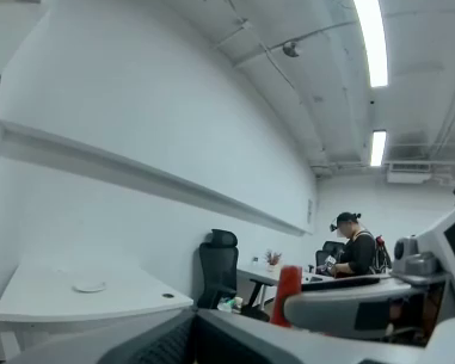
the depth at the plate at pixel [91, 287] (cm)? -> 57.4
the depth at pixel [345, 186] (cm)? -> 443.6
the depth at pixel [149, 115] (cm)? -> 116.5
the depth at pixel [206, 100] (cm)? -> 163.2
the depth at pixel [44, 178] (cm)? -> 71.8
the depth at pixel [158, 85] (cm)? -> 124.3
